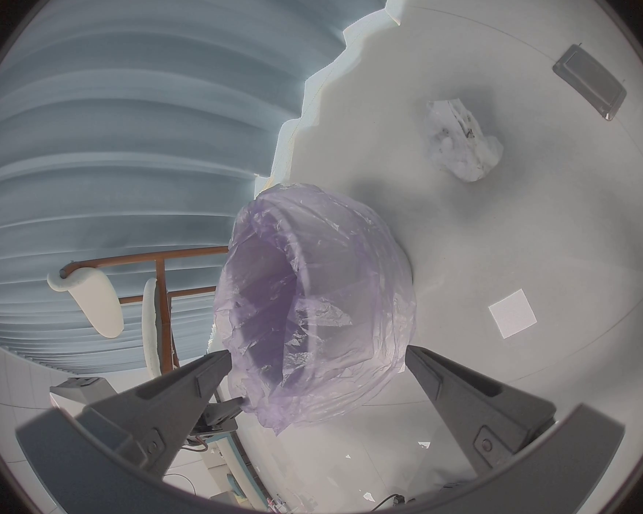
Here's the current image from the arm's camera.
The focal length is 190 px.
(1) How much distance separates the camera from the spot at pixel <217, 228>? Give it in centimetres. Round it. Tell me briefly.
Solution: 74 centimeters, roughly.
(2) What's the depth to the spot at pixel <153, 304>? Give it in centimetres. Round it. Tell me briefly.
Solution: I'd estimate 41 centimeters.
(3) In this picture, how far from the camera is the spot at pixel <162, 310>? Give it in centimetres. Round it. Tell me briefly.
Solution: Estimated at 52 centimeters.
